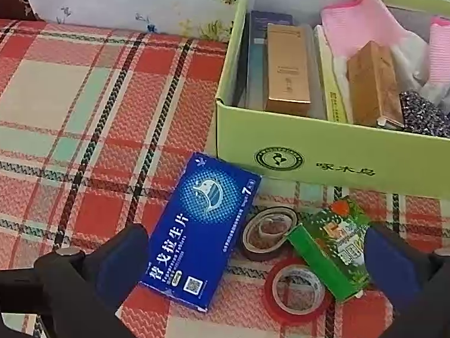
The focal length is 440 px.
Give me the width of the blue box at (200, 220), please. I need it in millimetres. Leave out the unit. 56
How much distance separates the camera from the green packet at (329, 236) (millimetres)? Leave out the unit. 291
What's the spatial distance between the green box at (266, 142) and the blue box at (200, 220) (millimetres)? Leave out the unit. 72
